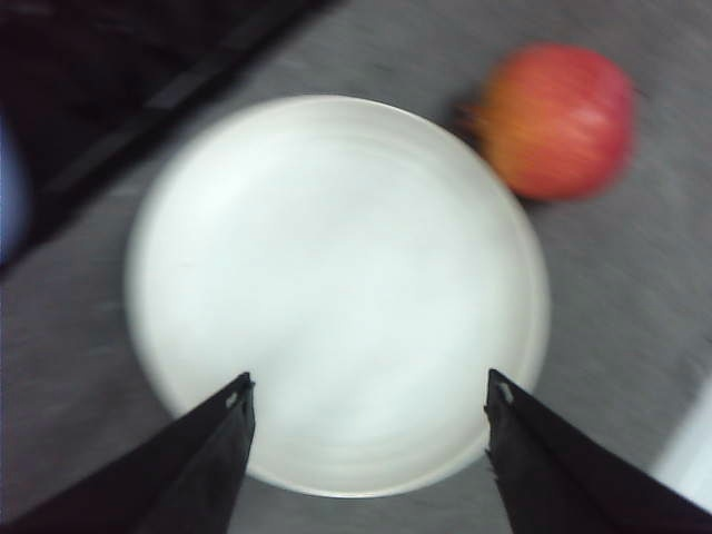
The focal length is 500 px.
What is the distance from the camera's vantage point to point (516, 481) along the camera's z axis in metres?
0.10

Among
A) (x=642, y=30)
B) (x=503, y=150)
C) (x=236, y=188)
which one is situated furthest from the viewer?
(x=642, y=30)

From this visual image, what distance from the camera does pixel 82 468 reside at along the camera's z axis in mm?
247

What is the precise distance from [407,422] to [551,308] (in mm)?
104

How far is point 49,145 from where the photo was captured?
0.27 metres

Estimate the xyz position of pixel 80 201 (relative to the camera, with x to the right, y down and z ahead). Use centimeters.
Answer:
(-15.9, -3.5, 27.9)

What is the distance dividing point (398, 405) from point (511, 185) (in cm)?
13.2

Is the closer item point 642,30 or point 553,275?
point 553,275

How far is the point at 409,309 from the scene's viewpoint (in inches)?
11.00

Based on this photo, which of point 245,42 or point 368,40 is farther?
point 368,40

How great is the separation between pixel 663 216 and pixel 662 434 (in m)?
0.13

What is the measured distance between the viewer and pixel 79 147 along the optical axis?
265mm

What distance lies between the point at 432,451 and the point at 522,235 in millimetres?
127

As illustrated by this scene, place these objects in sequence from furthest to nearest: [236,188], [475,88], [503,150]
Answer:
[475,88] → [236,188] → [503,150]

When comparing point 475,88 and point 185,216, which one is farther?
point 475,88

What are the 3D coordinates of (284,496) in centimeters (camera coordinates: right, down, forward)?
(-4.3, 11.4, 25.1)

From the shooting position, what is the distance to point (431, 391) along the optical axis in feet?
0.89

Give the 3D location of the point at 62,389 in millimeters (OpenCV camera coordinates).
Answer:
(-155, 62, 255)

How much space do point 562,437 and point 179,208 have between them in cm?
22.8

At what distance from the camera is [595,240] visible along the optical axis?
0.30 m

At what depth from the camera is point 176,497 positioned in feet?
0.27

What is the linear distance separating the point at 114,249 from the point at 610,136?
0.26 metres

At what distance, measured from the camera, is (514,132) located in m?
0.25
